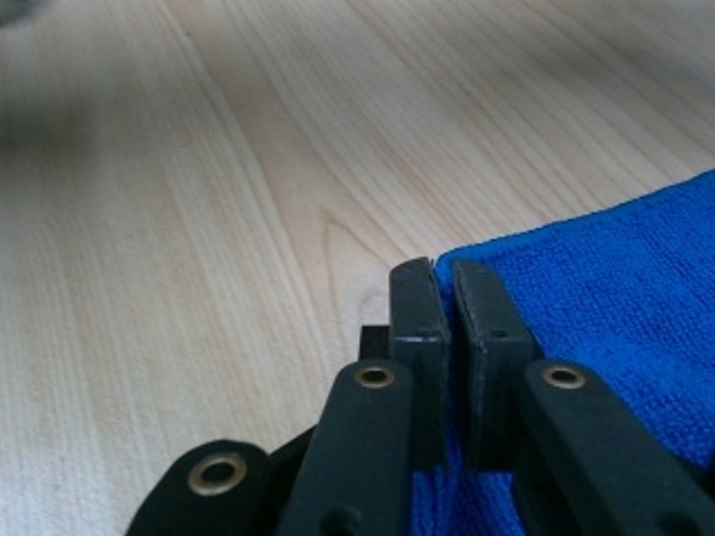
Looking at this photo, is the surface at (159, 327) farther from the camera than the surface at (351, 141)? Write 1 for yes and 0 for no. 0
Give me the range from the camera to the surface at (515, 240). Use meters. Roughly 0.134 m.
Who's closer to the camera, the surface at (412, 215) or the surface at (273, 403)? The surface at (273, 403).
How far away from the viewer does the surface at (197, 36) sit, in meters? Roughly 0.205 m.
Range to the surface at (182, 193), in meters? Roughly 0.161 m.
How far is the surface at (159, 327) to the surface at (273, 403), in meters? Roughly 0.040 m.
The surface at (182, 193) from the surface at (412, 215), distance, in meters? Roughly 0.075 m.
